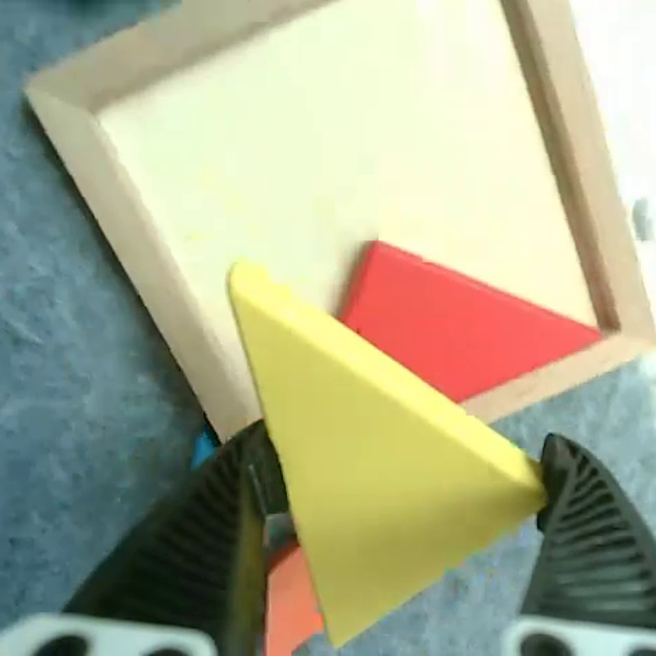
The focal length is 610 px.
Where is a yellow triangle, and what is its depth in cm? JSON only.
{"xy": [403, 484], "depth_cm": 11.2}
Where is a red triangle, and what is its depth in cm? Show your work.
Position in the image: (468, 335)
Edges: (348, 293), (535, 368)
Span in the image = √((535 − 348)² + (368 − 293)²) = 201 px
True span ≈ 5.5 cm
Distance from the camera = focal length × true span / span in the image = 610 × 5.5 / 201 = 16.7 cm
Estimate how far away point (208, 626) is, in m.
0.08
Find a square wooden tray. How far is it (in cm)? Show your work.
Position in the image: (276, 133)
Edges: (125, 268), (602, 140)
Span in the image = √((602 − 125)² + (268 − 140)²) = 494 px
True span ≈ 12.1 cm
Distance from the camera = focal length × true span / span in the image = 610 × 12.1 / 494 = 14.9 cm
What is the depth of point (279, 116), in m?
0.15
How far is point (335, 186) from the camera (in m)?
0.15
